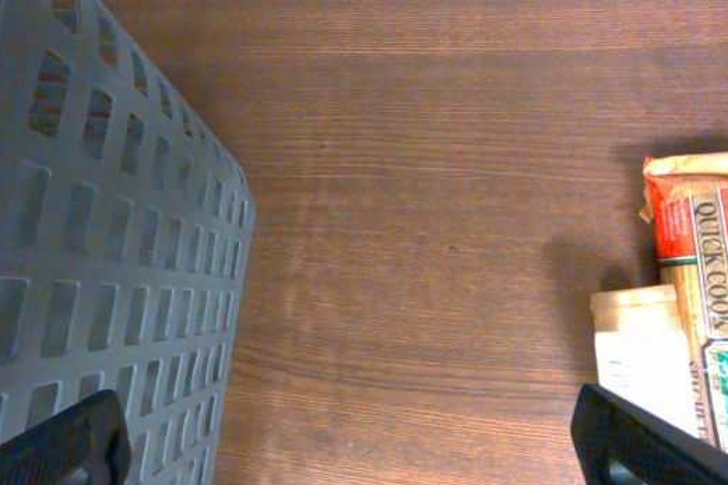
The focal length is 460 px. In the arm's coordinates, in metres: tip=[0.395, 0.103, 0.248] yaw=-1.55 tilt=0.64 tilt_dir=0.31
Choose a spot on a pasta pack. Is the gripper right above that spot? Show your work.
Pasta pack: at (721, 196)
Where the gripper would land: (422, 350)
Offset right in the image ~ 0.194 m
Offset up in the image ~ 0.101 m
Image right, in the arm's axes = (cos(yaw), sin(yaw)) = (cos(-1.55), sin(-1.55)) = (0.021, -1.000)
Image up, in the arm's axes = (-sin(yaw), cos(yaw)) = (1.000, 0.021)
Move = offset right * image right + offset up * image up = 0.194 * (0.021, -1.000) + 0.101 * (1.000, 0.021) = (0.105, -0.192) m
New position = tip + move = (0.395, 0.103) + (0.105, -0.192) = (0.500, -0.089) m
Distance to move = sqrt(0.105**2 + (-0.192)**2) = 0.219 m
Lined up (within 0.02 m)? 0.219 >= 0.02, so no
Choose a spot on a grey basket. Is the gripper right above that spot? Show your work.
Grey basket: at (81, 294)
Where the gripper would land: (422, 350)
Offset right in the image ~ -0.115 m
Offset up in the image ~ 0.029 m
Image right, in the arm's axes = (cos(yaw), sin(yaw)) = (cos(-1.55), sin(-1.55)) = (0.021, -1.000)
Image up, in the arm's axes = (-sin(yaw), cos(yaw)) = (1.000, 0.021)
Move = offset right * image right + offset up * image up = -0.115 * (0.021, -1.000) + 0.029 * (1.000, 0.021) = (0.027, 0.116) m
New position = tip + move = (0.395, 0.103) + (0.027, 0.116) = (0.422, 0.219) m
Distance to move = sqrt(0.027**2 + 0.116**2) = 0.119 m
Lined up (within 0.02 m)? 0.119 >= 0.02, so no
